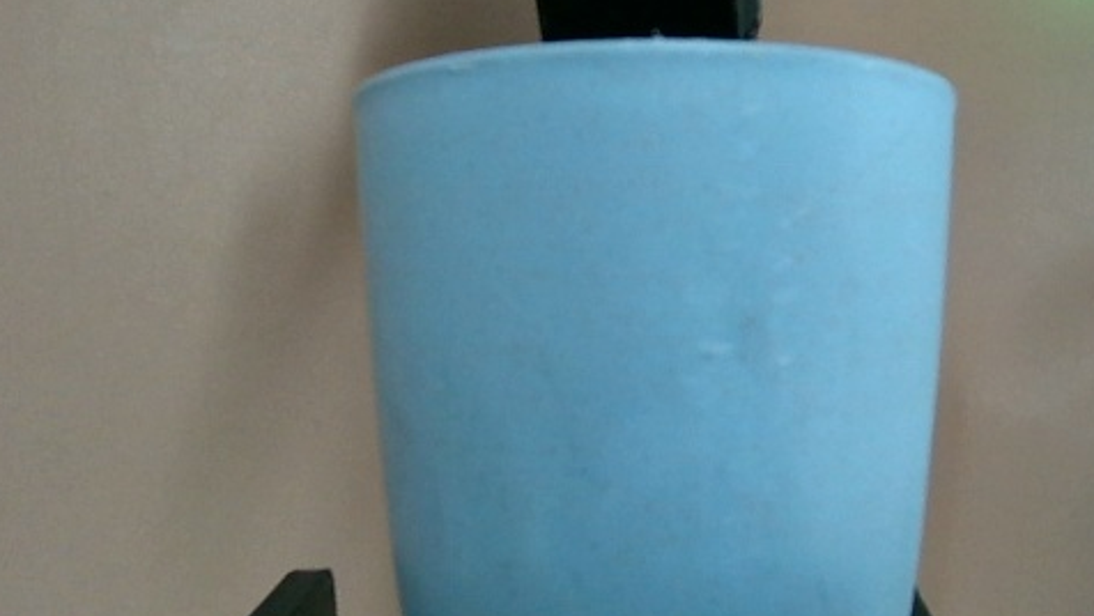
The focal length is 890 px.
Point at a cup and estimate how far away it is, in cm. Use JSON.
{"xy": [658, 256], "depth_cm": 9.1}
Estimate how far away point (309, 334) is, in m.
0.369
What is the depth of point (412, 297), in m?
0.102
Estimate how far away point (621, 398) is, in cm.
9.5
